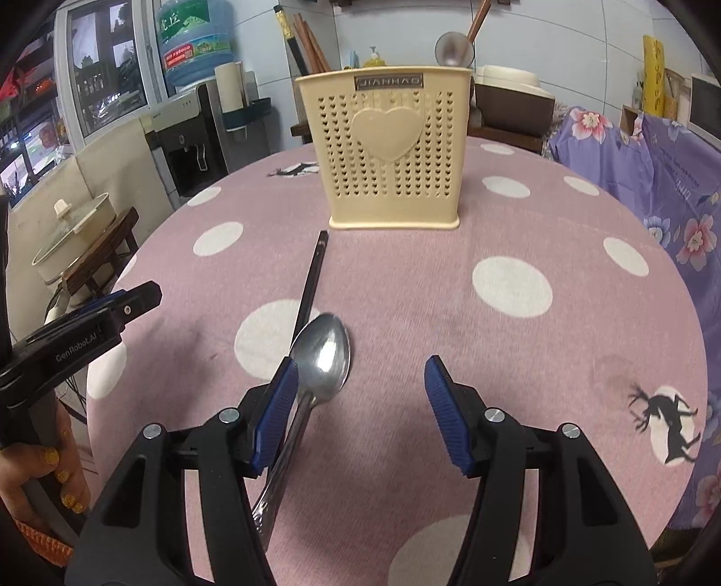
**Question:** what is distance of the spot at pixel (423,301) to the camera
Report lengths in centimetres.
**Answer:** ~19.8 centimetres.

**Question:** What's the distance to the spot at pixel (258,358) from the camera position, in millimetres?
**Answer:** ~176 millimetres.

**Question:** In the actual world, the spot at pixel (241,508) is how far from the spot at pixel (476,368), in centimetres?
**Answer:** ~14.8 centimetres.

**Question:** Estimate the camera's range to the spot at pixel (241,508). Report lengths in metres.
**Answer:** ~0.043 metres.

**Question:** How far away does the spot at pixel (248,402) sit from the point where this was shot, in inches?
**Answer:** ~3.4 inches.

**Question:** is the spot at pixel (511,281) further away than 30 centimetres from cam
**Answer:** No.

